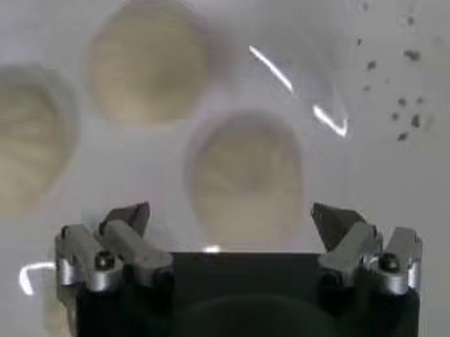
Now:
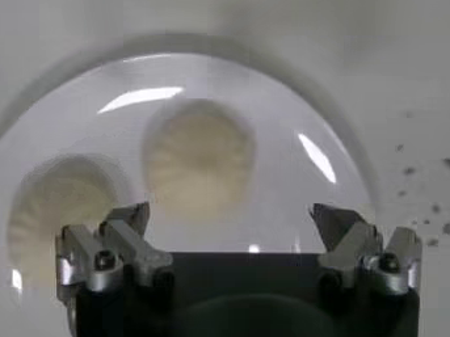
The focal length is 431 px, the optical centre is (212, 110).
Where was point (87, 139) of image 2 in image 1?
[16, 45]
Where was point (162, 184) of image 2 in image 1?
[108, 92]
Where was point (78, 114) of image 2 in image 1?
[2, 16]
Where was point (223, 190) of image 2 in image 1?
[178, 95]
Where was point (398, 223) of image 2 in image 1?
[366, 119]
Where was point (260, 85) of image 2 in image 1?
out of view
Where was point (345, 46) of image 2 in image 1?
out of view
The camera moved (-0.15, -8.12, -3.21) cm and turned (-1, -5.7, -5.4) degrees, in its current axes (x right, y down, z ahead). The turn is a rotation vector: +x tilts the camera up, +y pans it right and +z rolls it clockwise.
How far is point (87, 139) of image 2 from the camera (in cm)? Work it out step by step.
Match in image 1: (16, 45)
Lens distortion: small
With the camera's turn undone = (16, 45) rotated by (1, 5.7, 5.4) degrees = (72, 24)
Shift in y = 24 - 139 = -115 px
Pixels from centre = 24 - 110 = -86 px
Depth = (focal length · move down - pixels from centre · move ahead) / shift = (431 · (-8.12) - (-86) · (-3.21)) / (-115) = (-3499.72 - 276.06) / (-115) = -3775.78 / (-115) = 32.8 cm
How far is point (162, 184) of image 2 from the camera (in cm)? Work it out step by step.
Match in image 1: (108, 92)
Lens distortion: small
With the camera's turn undone = (108, 92) rotated by (1, 5.7, 5.4) degrees = (155, 77)
Shift in y = 77 - 184 = -107 px
Pixels from centre = 77 - 110 = -33 px
Depth = (focal length · move down - pixels from centre · move ahead) / shift = (431 · (-8.12) - (-33) · (-3.21)) / (-107) = (-3499.72 - 105.93) / (-107) = -3605.65 / (-107) = 33.7 cm
